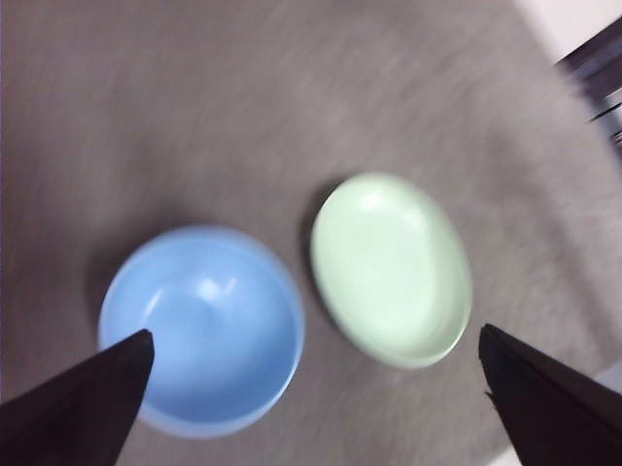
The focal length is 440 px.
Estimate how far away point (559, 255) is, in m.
0.666
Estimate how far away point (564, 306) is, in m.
0.622
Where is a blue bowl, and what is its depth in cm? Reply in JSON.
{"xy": [217, 300], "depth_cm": 35.8}
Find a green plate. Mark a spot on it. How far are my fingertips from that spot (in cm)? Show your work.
Where the fingertips would meet: pixel (321, 339), depth ≈ 12.3 cm
Green plate: pixel (392, 274), depth ≈ 46.6 cm
Forward = object depth − fingertip depth = 46.6 − 12.3 = 34.3 cm
Right of the fingertips ≈ 7.7 cm
Down from the fingertips ≈ 1.4 cm
Straight-line distance = √(forward² + right² + down²) = √(34.3² + 7.7² + 1.4²) = 35.2 cm
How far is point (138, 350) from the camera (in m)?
0.113
